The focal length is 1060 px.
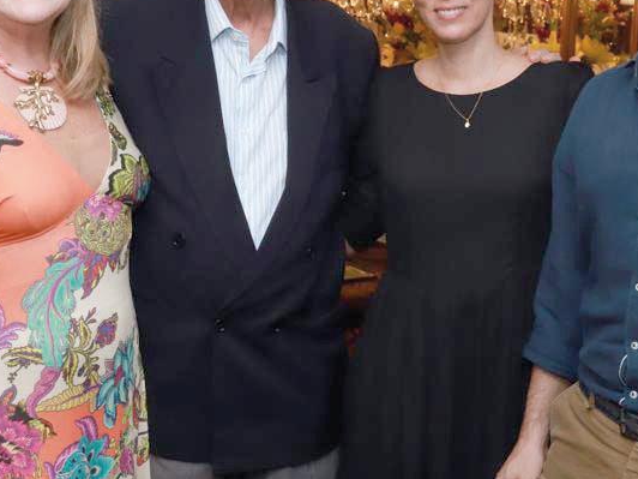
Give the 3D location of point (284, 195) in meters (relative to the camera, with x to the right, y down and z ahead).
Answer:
(-0.06, -0.08, 1.90)

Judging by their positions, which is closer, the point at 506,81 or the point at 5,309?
the point at 5,309

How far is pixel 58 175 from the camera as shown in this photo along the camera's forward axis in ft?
5.31

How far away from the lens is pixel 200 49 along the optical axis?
1.92 m

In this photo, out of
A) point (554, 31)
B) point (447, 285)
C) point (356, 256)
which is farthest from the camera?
point (554, 31)

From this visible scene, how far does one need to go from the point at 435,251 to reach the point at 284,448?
18.0 inches

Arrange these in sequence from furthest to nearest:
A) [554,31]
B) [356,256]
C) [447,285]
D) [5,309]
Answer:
1. [554,31]
2. [356,256]
3. [447,285]
4. [5,309]

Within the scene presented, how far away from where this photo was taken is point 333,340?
2030mm

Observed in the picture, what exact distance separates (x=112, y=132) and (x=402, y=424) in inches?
29.0

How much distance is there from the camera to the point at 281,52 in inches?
78.0

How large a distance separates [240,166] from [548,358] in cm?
64

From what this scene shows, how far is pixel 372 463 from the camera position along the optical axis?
1.98 meters

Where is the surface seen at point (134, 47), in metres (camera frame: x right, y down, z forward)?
(-0.33, -0.35, 1.93)

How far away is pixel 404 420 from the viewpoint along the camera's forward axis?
195 centimetres

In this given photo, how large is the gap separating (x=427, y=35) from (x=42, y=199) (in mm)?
3140

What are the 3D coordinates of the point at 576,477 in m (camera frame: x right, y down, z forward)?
(0.39, 0.36, 1.62)

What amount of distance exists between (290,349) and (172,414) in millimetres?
240

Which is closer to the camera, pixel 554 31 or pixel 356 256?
pixel 356 256

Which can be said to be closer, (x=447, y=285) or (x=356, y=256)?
(x=447, y=285)

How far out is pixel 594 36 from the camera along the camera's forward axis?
18.0 feet

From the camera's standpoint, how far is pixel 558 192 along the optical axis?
1746mm

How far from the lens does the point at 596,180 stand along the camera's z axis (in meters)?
1.60

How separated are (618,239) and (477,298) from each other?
14.5 inches
